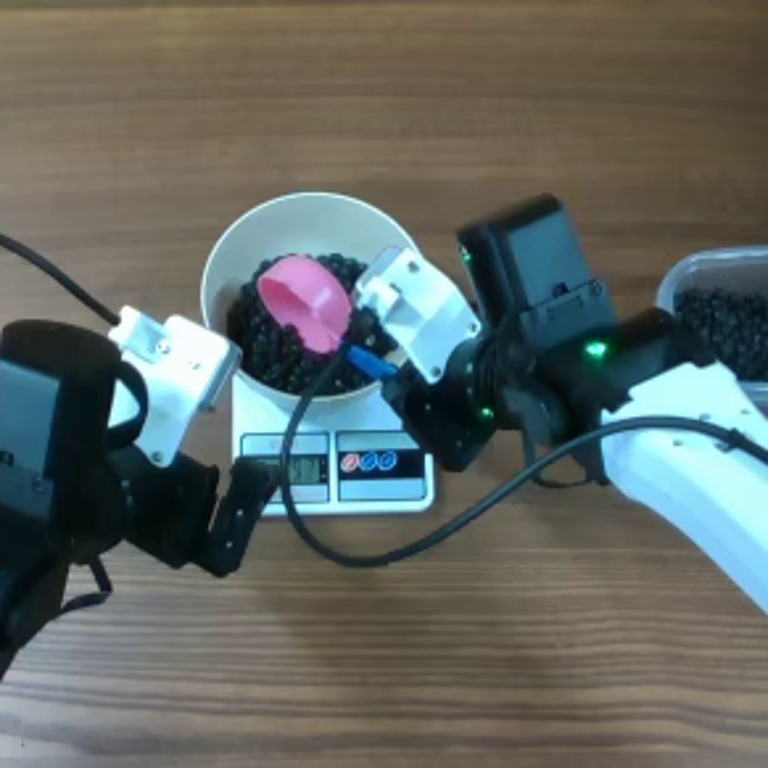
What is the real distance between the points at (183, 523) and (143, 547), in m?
0.033
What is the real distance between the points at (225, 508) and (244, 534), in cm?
1.8
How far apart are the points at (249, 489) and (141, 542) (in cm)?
6.9
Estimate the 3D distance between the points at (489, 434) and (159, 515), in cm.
22.8
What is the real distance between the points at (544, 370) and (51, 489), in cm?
25.5
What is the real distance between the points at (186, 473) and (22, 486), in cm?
12.2
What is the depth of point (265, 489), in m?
0.664
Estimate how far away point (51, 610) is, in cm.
55.5
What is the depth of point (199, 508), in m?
0.654
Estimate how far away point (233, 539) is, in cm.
67.4
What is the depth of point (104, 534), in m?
0.617
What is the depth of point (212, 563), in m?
0.684
